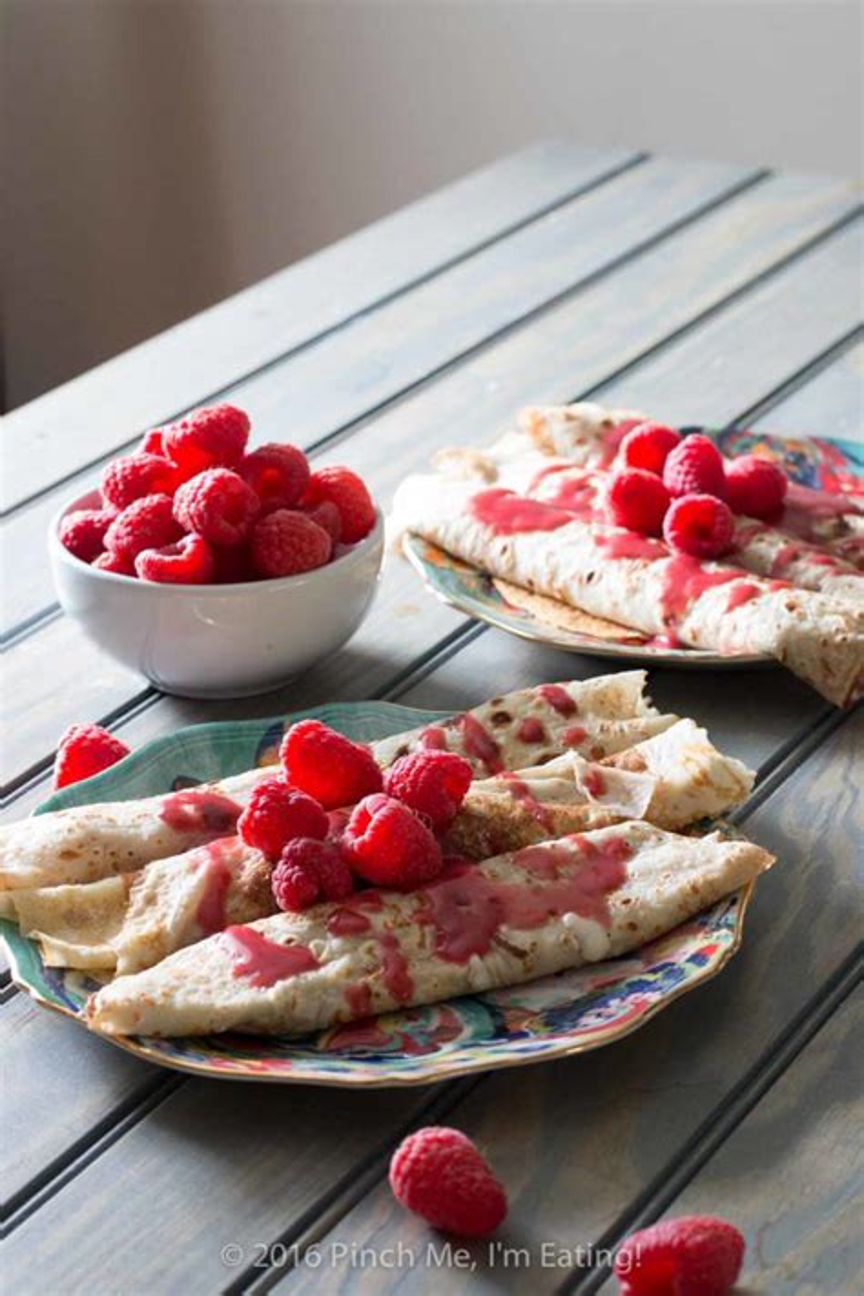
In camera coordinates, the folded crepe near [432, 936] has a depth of 70 centimetres.
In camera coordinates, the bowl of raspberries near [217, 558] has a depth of 82 centimetres.
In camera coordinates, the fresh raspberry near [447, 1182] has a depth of 64 centimetres.
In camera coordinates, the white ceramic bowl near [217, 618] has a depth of 82 centimetres.
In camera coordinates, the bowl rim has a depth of 81 centimetres.
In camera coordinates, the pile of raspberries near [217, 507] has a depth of 80 centimetres.
